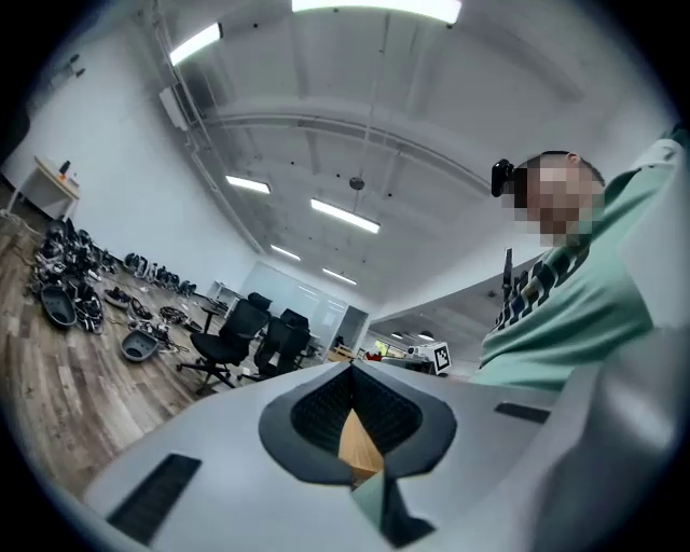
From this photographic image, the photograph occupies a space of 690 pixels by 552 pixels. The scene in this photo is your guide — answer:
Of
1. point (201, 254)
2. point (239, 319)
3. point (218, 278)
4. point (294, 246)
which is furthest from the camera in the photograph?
point (294, 246)

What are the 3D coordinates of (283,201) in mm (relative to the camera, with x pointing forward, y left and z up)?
(4229, 1864, 2213)

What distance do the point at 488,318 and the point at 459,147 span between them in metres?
5.434

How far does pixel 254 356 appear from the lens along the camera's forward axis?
1.676m

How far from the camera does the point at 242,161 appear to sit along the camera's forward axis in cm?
310.8

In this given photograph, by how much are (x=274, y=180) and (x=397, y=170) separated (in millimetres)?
3015

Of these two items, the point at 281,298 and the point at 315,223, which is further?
the point at 281,298

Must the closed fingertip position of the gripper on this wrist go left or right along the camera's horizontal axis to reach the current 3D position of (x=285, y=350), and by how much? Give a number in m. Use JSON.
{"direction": "left", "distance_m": 0.734}

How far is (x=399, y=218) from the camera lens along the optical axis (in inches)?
122.86

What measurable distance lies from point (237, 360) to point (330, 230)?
4073 millimetres

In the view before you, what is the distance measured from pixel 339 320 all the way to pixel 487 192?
17.766 ft

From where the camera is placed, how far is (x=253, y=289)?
18.324ft

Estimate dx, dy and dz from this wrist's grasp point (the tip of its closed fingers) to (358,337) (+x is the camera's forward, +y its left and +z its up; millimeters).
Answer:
(5489, -358, -2080)

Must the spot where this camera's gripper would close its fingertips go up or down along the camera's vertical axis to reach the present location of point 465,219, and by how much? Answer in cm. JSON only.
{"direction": "up", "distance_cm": 100.2}

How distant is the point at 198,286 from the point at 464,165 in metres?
6.692

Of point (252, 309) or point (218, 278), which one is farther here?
point (218, 278)

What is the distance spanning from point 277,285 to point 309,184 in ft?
12.614

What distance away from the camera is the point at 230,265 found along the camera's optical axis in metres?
5.028

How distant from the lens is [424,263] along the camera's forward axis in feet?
11.130

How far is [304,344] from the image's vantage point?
1.810 metres

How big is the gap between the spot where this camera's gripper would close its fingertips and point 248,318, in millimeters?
2059

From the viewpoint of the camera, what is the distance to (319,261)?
20.680 feet

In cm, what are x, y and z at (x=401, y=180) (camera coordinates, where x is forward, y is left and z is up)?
(233.8, -86.3, 158.3)

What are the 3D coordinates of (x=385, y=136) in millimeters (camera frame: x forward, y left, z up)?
(1591, -453, 1734)

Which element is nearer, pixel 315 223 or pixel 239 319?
pixel 239 319

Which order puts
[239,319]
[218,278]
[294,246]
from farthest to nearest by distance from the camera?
[294,246] → [218,278] → [239,319]

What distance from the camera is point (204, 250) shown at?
3.775 meters
